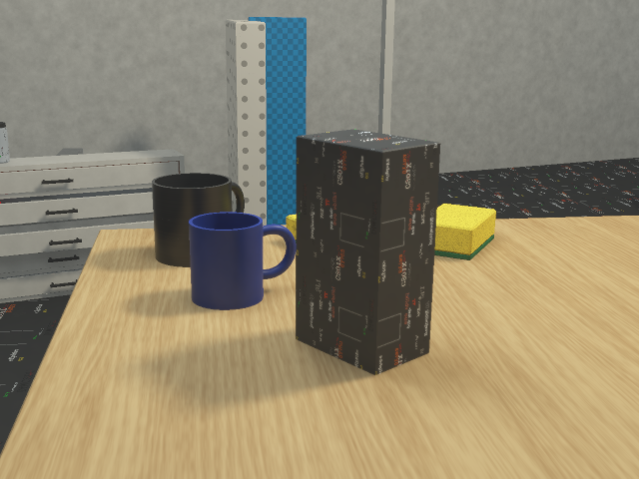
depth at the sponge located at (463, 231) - 87.9 centimeters
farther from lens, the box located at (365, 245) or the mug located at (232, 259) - The mug
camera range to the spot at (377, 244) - 57.2 centimeters
